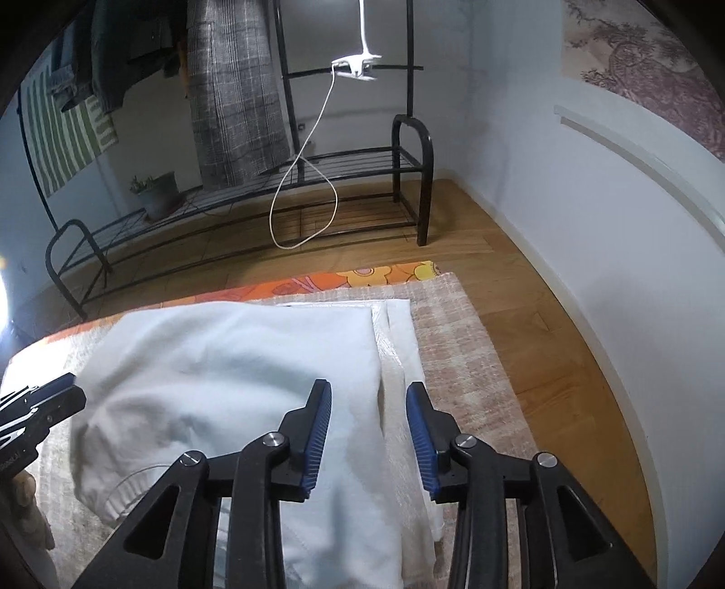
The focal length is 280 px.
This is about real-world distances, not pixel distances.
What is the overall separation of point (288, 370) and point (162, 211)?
82.9 centimetres

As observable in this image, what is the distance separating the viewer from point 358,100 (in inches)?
34.57

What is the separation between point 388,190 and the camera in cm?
103.4

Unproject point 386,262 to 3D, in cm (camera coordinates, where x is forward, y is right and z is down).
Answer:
(78.6, 6.1, -13.9)

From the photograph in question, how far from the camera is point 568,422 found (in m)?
0.453

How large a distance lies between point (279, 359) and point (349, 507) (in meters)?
0.092

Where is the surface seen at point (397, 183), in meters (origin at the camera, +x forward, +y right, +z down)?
(0.956, 0.120, -0.471)

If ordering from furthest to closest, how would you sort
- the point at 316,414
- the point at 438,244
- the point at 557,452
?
the point at 438,244 > the point at 557,452 > the point at 316,414

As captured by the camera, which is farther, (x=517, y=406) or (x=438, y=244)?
(x=438, y=244)

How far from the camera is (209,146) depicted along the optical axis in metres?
0.429

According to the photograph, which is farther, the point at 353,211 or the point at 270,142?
the point at 353,211

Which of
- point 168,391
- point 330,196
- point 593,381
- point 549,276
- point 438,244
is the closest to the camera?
point 168,391

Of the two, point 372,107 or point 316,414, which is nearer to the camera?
point 316,414

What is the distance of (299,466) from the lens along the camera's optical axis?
0.069 meters

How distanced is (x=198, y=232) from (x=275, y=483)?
1132 mm

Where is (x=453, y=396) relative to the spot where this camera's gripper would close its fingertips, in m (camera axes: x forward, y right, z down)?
(0.087, 0.071, 0.032)

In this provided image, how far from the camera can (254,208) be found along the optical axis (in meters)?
1.020

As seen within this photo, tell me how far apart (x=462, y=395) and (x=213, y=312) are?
205 mm

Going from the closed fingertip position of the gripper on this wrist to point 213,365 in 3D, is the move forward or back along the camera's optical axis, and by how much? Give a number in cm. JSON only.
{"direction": "forward", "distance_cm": 3.5}

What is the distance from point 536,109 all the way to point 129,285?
1.491 meters

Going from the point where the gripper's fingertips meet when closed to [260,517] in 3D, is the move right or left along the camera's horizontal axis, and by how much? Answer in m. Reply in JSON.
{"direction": "left", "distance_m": 0.024}

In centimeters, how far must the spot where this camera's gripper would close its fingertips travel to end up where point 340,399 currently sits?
2.2

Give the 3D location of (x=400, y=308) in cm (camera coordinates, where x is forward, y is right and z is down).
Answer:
(22.6, 2.9, -0.3)

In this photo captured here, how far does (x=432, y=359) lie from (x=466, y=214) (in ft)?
2.868

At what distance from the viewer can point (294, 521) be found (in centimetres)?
11.0

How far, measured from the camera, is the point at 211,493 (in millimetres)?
58

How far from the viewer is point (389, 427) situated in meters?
0.145
